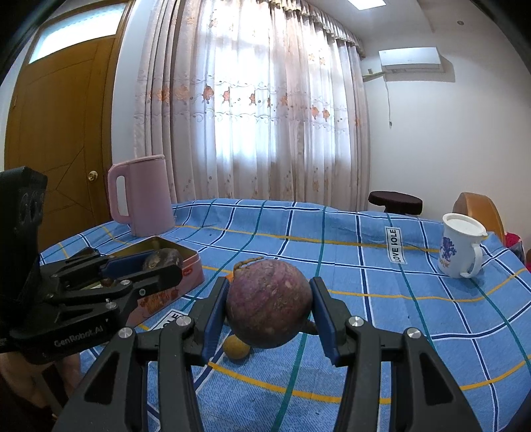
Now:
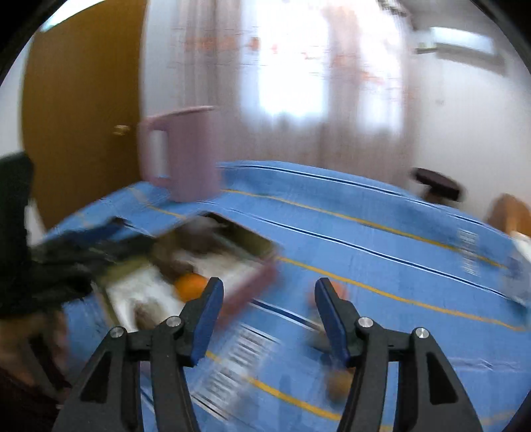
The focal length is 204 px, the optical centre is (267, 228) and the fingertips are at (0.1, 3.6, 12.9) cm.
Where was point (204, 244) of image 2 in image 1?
[148, 262]
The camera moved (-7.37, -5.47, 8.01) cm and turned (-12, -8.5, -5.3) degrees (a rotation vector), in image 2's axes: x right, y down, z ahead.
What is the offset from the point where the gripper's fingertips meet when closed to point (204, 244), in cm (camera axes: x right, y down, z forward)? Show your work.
In image 1: (148, 262)
Lens distortion: large, but it mostly cancels out here
Without the rotation = (148, 262) rotated by (12, 8.5, 5.3) degrees = (186, 209)
Parallax in y = 209 − 244 = -35 px
Pixels from centre = 209 − 228 = -19 px
Depth = (focal length × move down − pixels from centre × move ahead) / parallax = (204 × (-5.47) − (-19) × 8.01) / (-35) = (-1115.88 − (-152.19)) / (-35) = -963.69 / (-35) = 27.5 cm
Right of the camera ≈ -8.8 cm
Down from the camera ≈ 2.2 cm
Offset = (right, down, depth) − fingertips = (-8.8, 2.2, 27.5) − (0.1, 3.6, 12.9) = (-8.9, -1.4, 14.6) cm
Between the fingers? no
